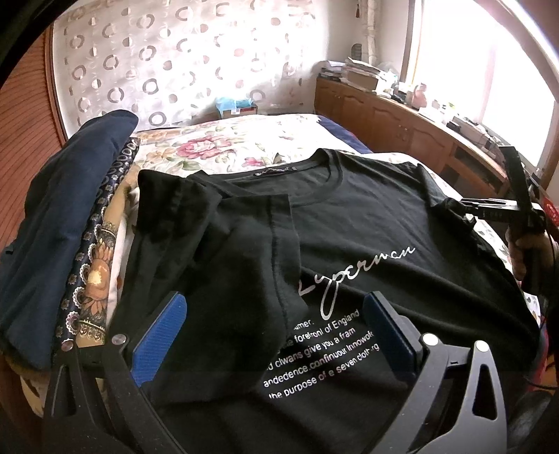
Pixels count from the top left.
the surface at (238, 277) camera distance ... 15.1 centimetres
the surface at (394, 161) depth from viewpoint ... 35.1 centimetres
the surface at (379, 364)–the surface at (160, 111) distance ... 195.3 centimetres
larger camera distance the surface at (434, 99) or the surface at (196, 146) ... the surface at (434, 99)
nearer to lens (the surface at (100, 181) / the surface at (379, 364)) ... the surface at (379, 364)
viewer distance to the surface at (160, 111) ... 138.0 centimetres
